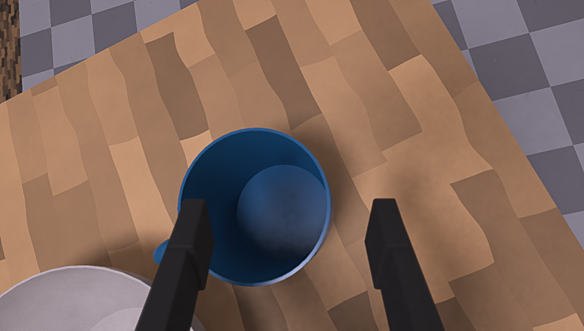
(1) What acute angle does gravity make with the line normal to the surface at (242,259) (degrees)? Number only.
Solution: 87
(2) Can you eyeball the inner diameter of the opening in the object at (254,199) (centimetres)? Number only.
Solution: 7.0
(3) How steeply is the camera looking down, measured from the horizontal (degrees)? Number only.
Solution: 76
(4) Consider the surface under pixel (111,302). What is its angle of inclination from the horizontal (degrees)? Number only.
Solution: 47
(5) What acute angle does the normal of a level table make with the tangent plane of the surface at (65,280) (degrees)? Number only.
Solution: 23
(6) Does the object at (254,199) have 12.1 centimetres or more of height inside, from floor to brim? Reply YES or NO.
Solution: NO
